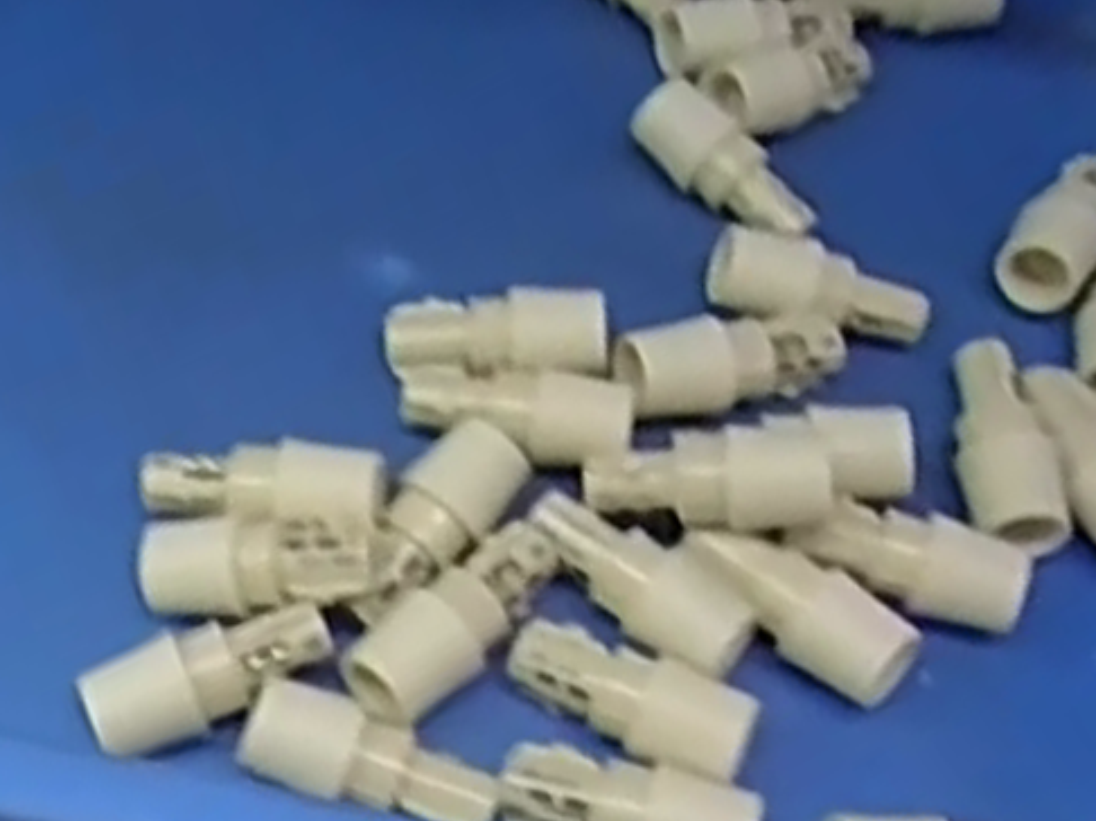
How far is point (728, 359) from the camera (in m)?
0.422
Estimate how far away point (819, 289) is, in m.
0.438
